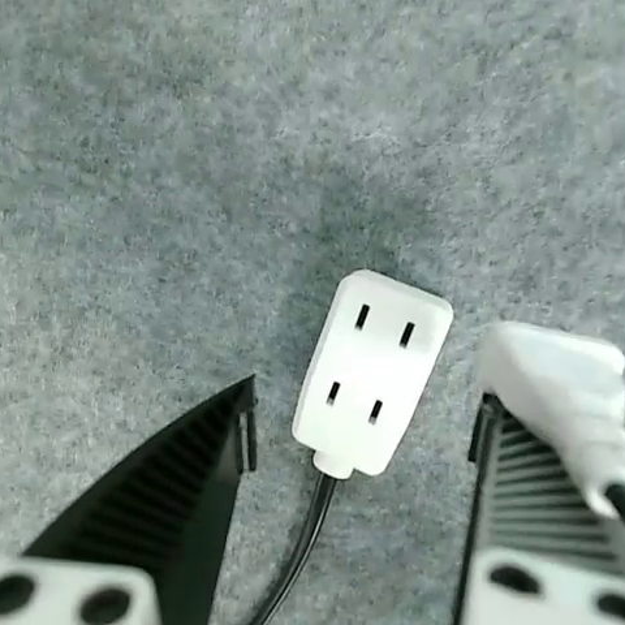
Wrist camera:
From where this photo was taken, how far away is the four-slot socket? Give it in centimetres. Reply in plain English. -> About 16.5 cm.
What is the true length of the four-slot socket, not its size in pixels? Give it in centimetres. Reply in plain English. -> 6.1 cm end to end.
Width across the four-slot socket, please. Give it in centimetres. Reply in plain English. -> About 3.2 cm.
